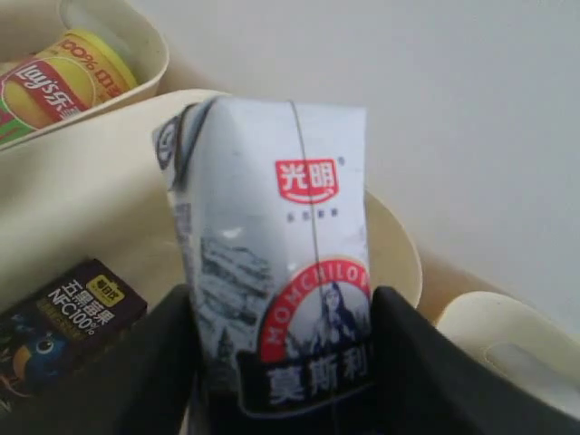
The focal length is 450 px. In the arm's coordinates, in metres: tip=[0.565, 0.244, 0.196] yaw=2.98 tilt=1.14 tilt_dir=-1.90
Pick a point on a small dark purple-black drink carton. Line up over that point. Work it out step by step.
Small dark purple-black drink carton: pixel (63, 323)
Spot straight below the gripper: (286, 316)
Error right in the image ≈ -0.075 m
Error up in the image ≈ 0.067 m
Image right, in the arm's axes = (cos(yaw), sin(yaw)) = (cos(2.98), sin(2.98)) = (-0.987, 0.161)
Image up, in the arm's axes = (-sin(yaw), cos(yaw)) = (-0.161, -0.987)
Move = error right × image right + error up × image up = -0.075 × (-0.987, 0.161) + 0.067 × (-0.161, -0.987) = (0.063, -0.078) m
Target = tip + move = (0.565, 0.244) + (0.063, -0.078) = (0.628, 0.166) m
Length of the move = √(0.063² + (-0.078)²) = 0.100 m
Lined up to begin with (within 0.02 m)? 0.100 ≥ 0.02, so no
